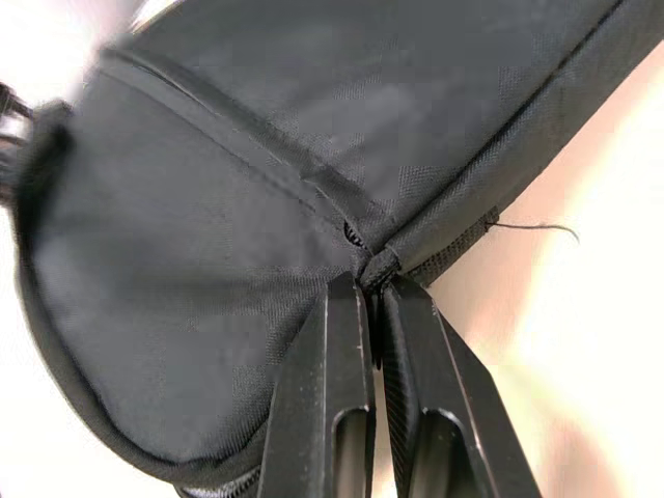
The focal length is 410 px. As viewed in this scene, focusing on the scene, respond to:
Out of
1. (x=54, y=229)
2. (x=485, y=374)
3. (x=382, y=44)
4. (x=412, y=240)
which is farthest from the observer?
(x=54, y=229)

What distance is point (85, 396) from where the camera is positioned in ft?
0.413

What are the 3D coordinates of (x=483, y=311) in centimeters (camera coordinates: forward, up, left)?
(11.6, -1.9, -4.3)

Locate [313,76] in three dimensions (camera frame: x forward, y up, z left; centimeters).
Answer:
(13.5, 5.7, 0.6)

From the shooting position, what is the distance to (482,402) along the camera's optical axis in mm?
62

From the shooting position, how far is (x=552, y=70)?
0.106 meters

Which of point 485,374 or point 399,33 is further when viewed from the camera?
point 399,33

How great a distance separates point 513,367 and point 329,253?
60 mm

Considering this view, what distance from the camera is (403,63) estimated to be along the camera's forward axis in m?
0.121

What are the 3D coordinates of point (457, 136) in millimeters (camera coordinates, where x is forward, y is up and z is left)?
(103, 28, -32)

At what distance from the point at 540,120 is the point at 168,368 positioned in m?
0.122

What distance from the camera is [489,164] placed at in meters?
0.101

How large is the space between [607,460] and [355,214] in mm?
85

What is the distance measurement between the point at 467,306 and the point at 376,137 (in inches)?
2.17

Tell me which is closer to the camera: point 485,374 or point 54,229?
point 485,374

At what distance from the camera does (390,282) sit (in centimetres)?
8.7

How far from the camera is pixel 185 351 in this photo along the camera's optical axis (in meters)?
0.113

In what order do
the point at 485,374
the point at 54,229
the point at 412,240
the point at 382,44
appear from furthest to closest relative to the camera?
the point at 54,229 → the point at 382,44 → the point at 412,240 → the point at 485,374

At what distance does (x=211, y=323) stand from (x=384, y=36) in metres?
0.103

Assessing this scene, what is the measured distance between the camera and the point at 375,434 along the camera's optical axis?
63 mm

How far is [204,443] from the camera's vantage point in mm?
98

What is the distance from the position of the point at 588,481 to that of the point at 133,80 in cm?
22.0
